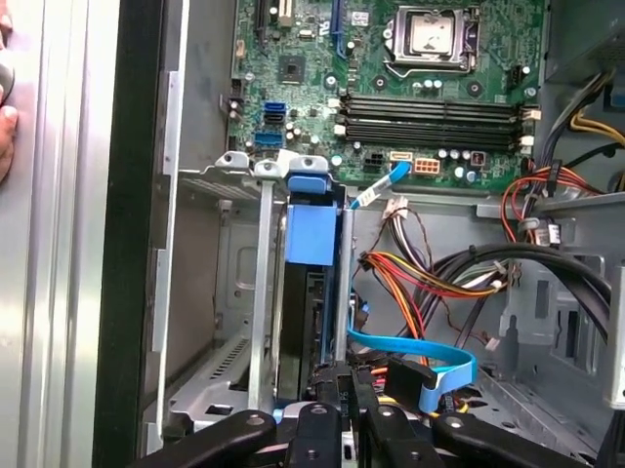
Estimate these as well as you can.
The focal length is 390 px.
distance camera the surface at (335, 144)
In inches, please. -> about 12.4in
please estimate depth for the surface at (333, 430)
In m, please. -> about 0.101m
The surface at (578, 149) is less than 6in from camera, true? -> no
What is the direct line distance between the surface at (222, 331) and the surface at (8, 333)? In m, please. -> about 0.199m
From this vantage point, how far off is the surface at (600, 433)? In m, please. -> about 0.220m
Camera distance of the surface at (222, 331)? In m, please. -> about 0.332m
